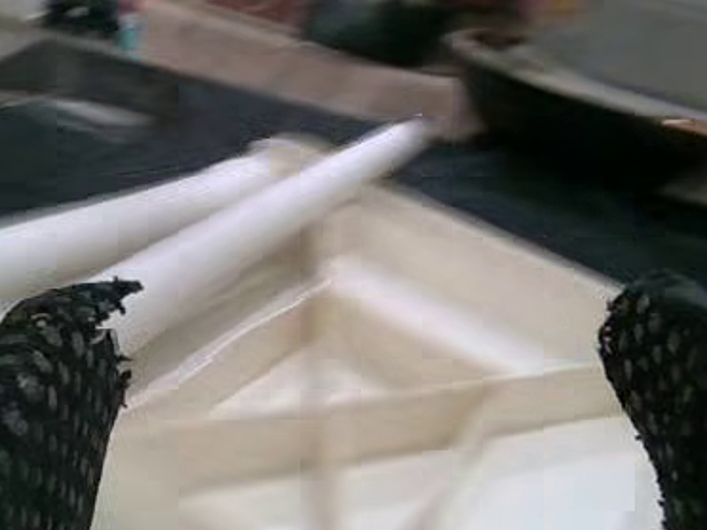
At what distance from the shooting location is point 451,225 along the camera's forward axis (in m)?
0.418

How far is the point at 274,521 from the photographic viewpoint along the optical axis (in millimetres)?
230

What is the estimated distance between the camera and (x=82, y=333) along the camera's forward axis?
3.32 inches

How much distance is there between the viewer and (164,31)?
109.4cm

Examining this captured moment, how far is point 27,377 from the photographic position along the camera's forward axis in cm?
7.2

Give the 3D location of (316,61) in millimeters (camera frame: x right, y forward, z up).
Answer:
(-54, 1103, 289)

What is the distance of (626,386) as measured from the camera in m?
0.097

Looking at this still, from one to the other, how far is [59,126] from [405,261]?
0.327m

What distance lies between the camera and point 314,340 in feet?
1.104

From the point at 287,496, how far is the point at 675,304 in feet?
0.571

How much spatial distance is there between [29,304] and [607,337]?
7.2 centimetres

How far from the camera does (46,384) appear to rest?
7.4 centimetres

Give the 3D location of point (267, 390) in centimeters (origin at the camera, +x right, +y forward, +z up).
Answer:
(-3.4, 30.0, -4.9)

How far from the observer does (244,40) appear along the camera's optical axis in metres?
1.097

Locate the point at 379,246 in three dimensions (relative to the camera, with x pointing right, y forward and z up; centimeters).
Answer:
(1.3, 41.9, 1.0)
